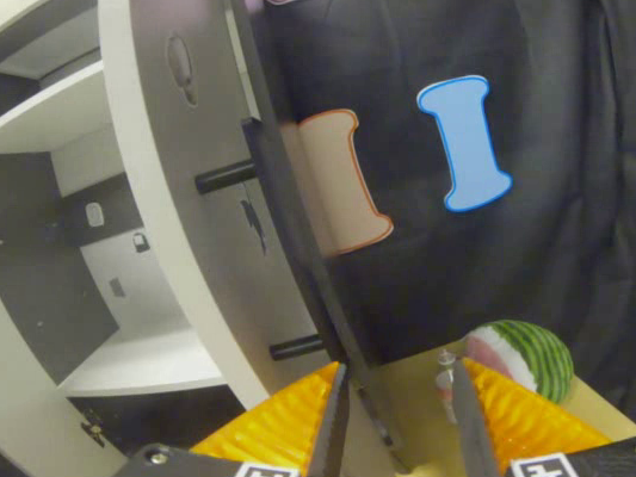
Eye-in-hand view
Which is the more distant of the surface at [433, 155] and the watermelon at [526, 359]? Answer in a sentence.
I think the surface at [433, 155].
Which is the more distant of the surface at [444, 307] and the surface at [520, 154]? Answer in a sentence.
I think the surface at [444, 307].
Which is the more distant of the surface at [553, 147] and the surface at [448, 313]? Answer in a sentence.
I think the surface at [448, 313].
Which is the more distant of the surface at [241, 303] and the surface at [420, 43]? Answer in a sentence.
I think the surface at [420, 43].
